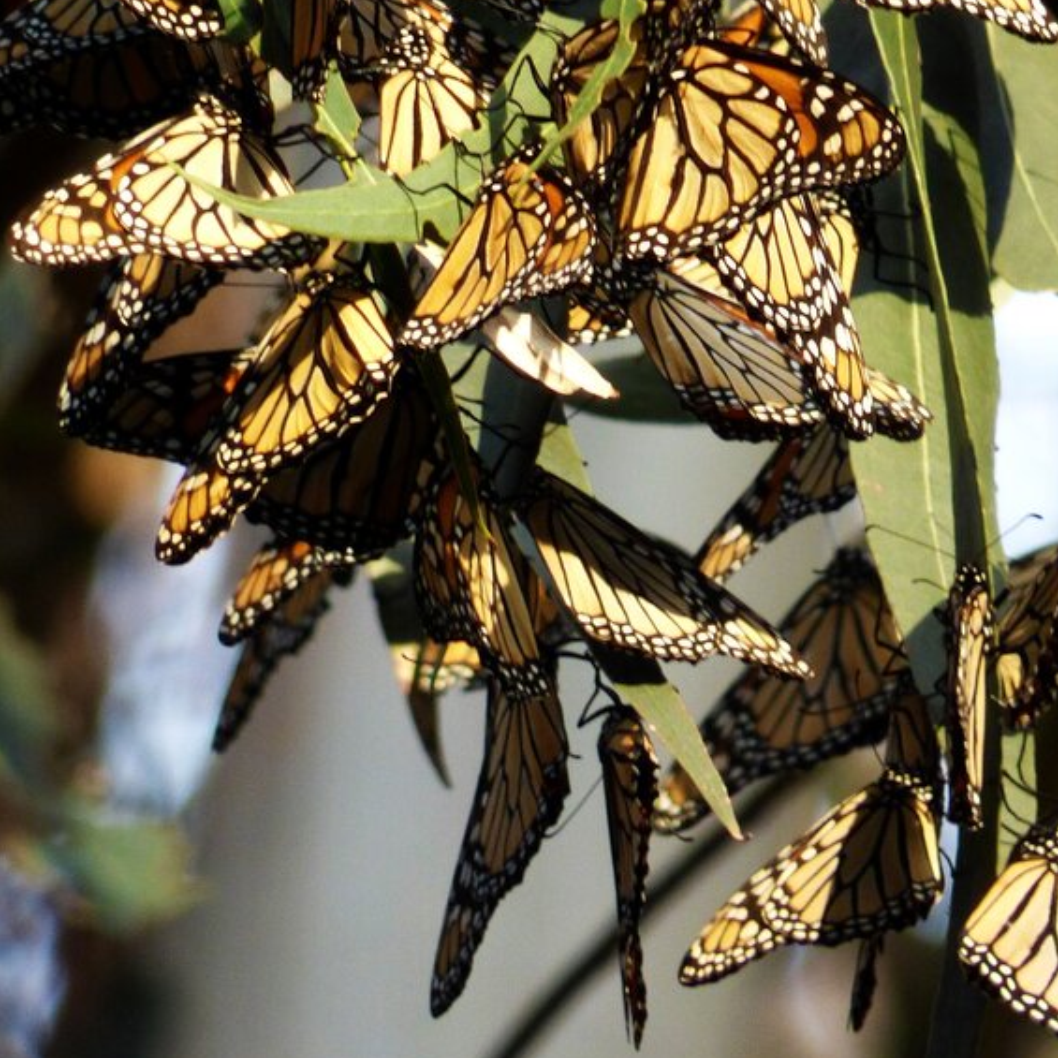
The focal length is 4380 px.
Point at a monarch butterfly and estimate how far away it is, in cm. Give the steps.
Position in the image: (500, 824)
Edge pixels: (439, 1015), (545, 688)
Size in the image = sqrt((545 - 439)**2 + (1015 - 688)**2) = 344 px
Actual size ~ 4.7 cm
Distance from the camera = focal length * actual size / size in the image = 4380 * 4.7 / 344 = 59.8 cm
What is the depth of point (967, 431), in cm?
60.5
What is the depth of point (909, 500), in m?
0.59
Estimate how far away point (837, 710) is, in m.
0.62
